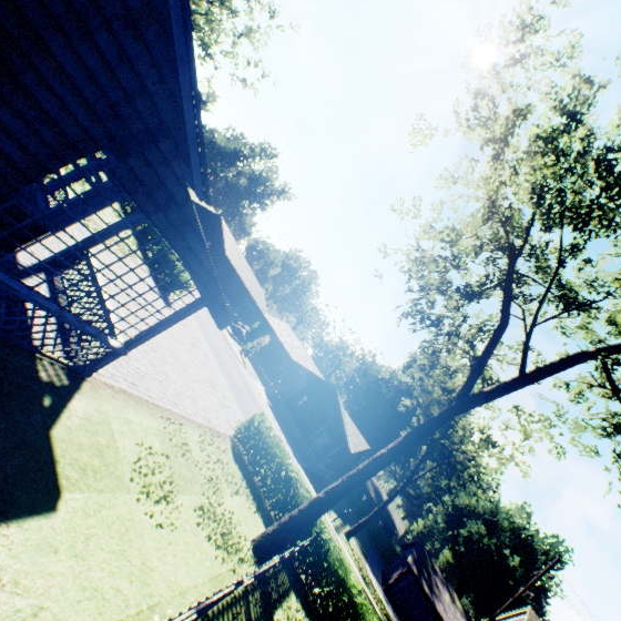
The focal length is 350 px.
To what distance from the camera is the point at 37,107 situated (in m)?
4.51

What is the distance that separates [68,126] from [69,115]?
155 millimetres

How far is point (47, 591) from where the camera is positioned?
4970 millimetres

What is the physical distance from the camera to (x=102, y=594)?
225 inches

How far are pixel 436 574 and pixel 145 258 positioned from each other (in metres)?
41.0

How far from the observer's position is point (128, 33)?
440 centimetres

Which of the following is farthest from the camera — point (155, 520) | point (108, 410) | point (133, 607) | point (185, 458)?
point (185, 458)

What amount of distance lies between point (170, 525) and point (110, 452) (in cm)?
219

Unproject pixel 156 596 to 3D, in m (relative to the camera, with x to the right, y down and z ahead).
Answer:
(-2.75, 5.13, 6.77)

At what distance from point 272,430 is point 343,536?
20.1 meters

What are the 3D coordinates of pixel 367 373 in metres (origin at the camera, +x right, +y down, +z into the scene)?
(9.94, 10.61, 61.06)

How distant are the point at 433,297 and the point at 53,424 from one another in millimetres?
16457

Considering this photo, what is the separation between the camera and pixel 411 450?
64.3 meters

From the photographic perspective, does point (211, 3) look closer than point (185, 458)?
No

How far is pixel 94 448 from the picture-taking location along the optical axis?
7.52 metres

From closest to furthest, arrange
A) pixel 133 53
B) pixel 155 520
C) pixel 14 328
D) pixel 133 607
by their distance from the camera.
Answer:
pixel 133 53
pixel 133 607
pixel 14 328
pixel 155 520

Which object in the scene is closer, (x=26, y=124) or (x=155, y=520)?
(x=26, y=124)

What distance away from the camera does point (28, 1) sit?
12.5 ft

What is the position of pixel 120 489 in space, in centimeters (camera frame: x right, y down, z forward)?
(-382, 360, 752)

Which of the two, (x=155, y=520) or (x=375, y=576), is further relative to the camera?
(x=375, y=576)

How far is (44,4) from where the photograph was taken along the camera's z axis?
12.7 feet

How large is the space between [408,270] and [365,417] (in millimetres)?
49842

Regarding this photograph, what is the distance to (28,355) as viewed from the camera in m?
7.26
